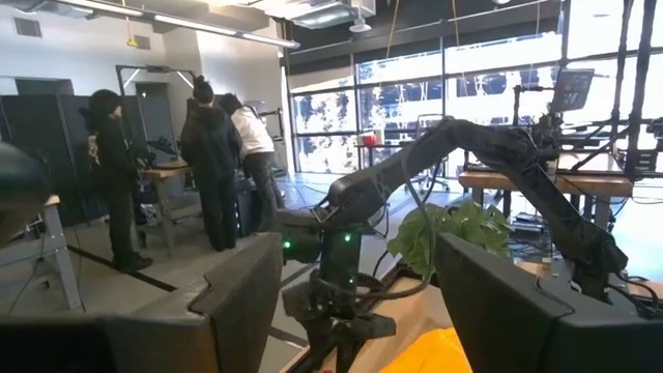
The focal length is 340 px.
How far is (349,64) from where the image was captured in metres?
4.701

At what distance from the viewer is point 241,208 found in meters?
3.645

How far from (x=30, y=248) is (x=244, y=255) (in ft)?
10.245

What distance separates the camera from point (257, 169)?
11.271ft

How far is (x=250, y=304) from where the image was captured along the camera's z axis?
0.245ft

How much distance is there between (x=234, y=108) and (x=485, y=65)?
282.0 cm

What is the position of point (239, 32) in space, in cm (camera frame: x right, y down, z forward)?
(-127.8, -213.6, 453.5)

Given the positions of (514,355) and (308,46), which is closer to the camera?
(514,355)

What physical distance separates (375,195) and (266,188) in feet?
10.282

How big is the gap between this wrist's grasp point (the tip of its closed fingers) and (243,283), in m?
0.048

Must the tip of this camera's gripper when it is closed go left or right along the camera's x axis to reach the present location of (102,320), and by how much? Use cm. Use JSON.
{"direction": "left", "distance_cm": 3.4}

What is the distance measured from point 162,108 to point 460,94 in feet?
11.791

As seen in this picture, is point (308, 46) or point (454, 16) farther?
point (308, 46)

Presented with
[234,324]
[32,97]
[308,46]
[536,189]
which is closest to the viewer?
[234,324]

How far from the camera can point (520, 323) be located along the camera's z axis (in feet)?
0.216

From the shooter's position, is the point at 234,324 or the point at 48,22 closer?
the point at 234,324

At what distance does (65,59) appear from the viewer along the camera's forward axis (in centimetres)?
374.6

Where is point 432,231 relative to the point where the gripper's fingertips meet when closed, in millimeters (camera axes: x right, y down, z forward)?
(139, 44, 396)

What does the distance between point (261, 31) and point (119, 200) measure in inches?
119.92

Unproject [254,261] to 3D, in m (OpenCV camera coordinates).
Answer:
(-0.019, 0.017, 0.081)

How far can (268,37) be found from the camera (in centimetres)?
481.4

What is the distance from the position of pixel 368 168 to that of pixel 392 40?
14.350 ft

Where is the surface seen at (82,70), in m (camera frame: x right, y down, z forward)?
(-2.915, -1.377, 3.843)

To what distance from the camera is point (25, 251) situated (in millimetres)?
2323

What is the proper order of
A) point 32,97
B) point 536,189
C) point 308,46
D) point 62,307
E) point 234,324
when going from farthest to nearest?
point 308,46 > point 32,97 > point 62,307 > point 536,189 > point 234,324

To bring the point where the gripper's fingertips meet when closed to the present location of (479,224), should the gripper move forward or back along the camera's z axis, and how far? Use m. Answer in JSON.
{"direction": "forward", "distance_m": 0.418}

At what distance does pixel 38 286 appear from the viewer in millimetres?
2756
